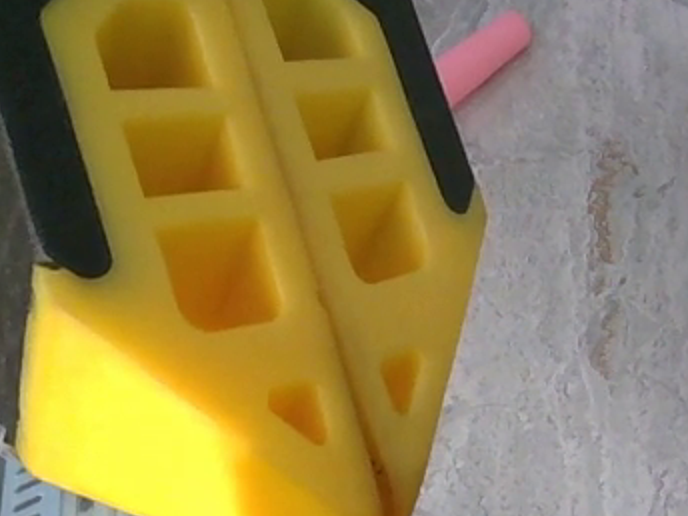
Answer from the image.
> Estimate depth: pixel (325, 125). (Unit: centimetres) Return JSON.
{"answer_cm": 9}
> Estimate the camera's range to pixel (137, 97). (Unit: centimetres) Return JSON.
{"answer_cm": 7}
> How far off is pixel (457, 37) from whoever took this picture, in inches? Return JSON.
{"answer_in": 19}
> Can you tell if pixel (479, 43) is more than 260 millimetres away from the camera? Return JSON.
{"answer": true}
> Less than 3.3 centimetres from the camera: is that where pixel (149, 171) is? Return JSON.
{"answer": false}
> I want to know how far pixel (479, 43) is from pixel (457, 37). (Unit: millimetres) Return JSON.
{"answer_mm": 53}
